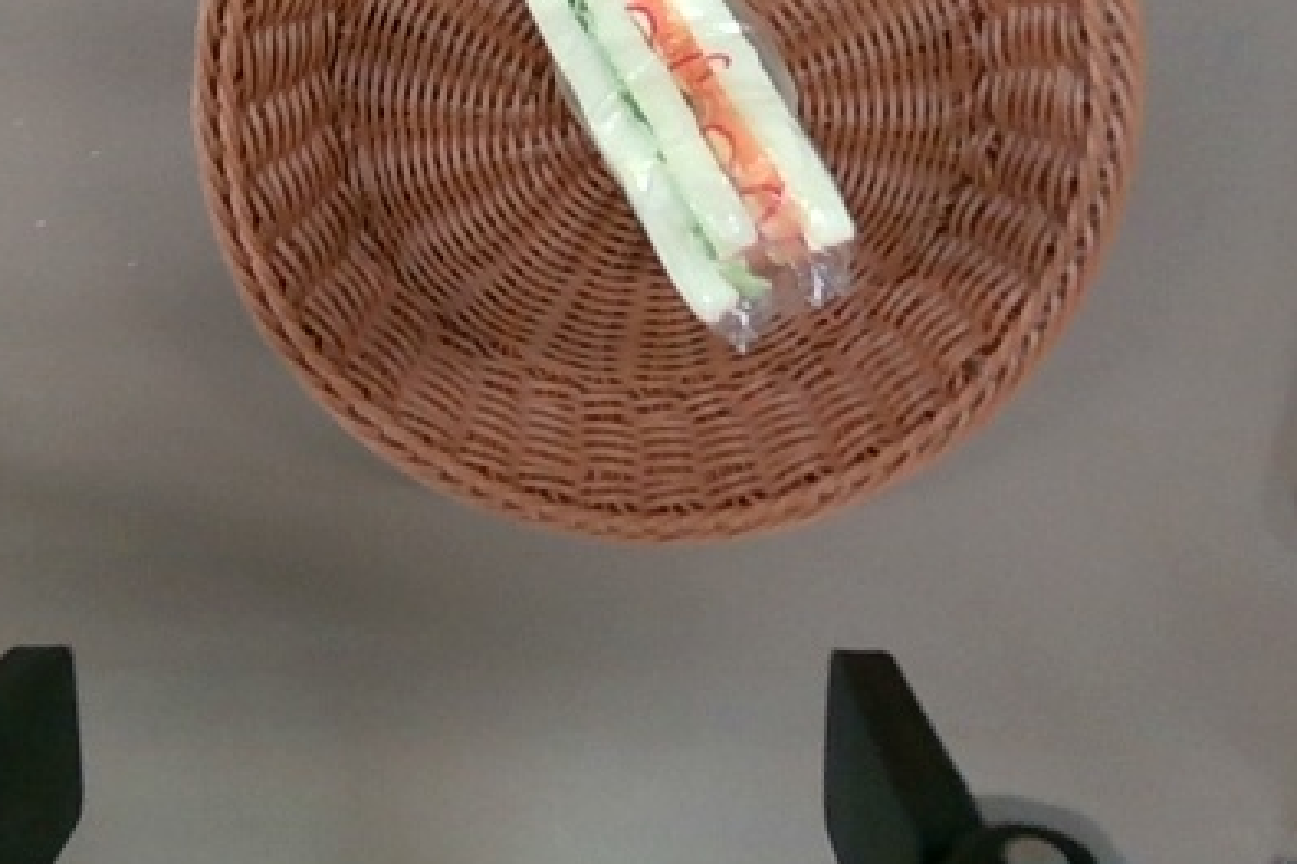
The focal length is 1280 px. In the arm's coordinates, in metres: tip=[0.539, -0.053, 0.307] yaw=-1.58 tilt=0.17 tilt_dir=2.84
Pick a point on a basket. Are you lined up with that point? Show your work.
Basket: at (352, 211)
Spot straight below the gripper: (557, 137)
Gap right in the picture ≈ -0.074 m
Gap up in the picture ≈ -0.027 m
Picture right, in the arm's axes = (cos(yaw), sin(yaw)) = (cos(-1.58), sin(-1.58)) = (-0.009, -1.000)
Picture up, in the arm's axes = (-sin(yaw), cos(yaw)) = (1.000, -0.009)
Move = gap right * picture right + gap up * picture up = -0.074 * (-0.009, -1.000) + (-0.027) * (1.000, -0.009) = (-0.026, 0.074) m
Target = tip + move = (0.539, -0.053) + (-0.026, 0.074) = (0.513, 0.021) m
Length of the move = sqrt((-0.026)^2 + 0.074^2) = 0.078 m
Lined up (within 0.02 m)? 0.078 >= 0.02, so no
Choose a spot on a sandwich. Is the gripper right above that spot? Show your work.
Sandwich: at (674, 100)
Spot straight below the gripper: (557, 137)
Gap right in the picture ≈ 0.036 m
Gap up in the picture ≈ 0.030 m
Picture right, in the arm's axes = (cos(yaw), sin(yaw)) = (cos(-1.58), sin(-1.58)) = (-0.009, -1.000)
Picture up, in the arm's axes = (-sin(yaw), cos(yaw)) = (1.000, -0.009)
Move = gap right * picture right + gap up * picture up = 0.036 * (-0.009, -1.000) + 0.030 * (1.000, -0.009) = (0.030, -0.036) m
Target = tip + move = (0.539, -0.053) + (0.030, -0.036) = (0.569, -0.089) m
Length of the move = sqrt(0.030^2 + (-0.036)^2) = 0.047 m
Lined up (within 0.02 m)? 0.047 >= 0.02, so no
